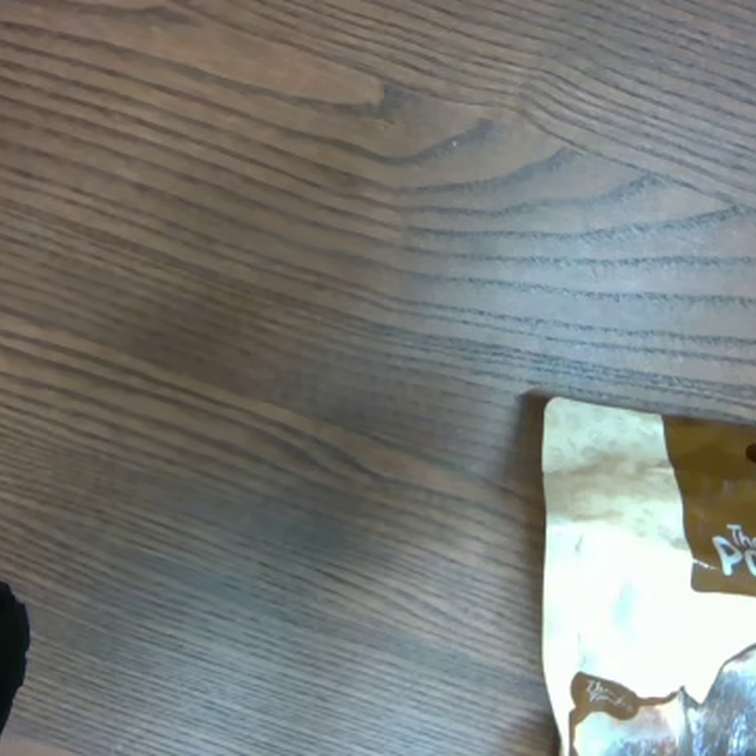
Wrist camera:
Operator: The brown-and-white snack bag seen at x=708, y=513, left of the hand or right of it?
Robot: right
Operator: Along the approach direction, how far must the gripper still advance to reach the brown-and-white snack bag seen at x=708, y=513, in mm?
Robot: 125
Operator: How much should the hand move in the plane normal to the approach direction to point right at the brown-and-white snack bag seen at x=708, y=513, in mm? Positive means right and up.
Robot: (114, -76)
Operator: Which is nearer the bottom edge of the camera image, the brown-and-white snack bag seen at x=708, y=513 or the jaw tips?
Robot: the jaw tips
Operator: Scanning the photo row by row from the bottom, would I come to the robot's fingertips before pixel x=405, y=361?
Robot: yes
